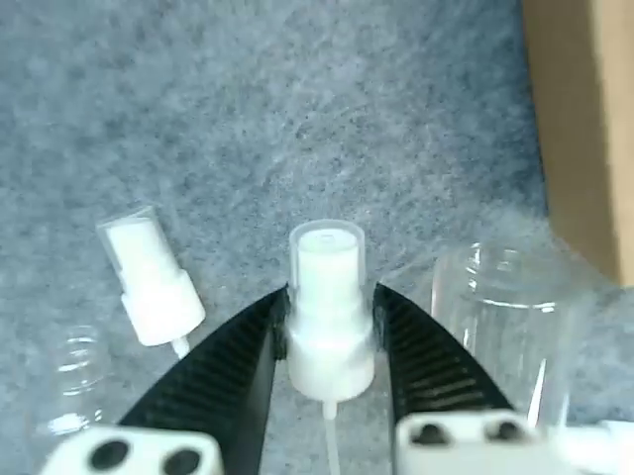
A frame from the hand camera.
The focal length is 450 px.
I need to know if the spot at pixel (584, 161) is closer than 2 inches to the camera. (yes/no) no
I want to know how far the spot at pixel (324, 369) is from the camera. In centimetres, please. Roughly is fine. Somewhere near 12 centimetres.
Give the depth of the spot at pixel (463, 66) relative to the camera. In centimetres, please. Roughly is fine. It's roughly 12 centimetres from the lens.
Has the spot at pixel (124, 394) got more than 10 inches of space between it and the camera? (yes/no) no
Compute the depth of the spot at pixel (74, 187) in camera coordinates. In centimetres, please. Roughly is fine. Depth: 14 centimetres.
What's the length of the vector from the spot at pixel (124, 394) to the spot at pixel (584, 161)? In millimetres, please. Approximately 175 millimetres.
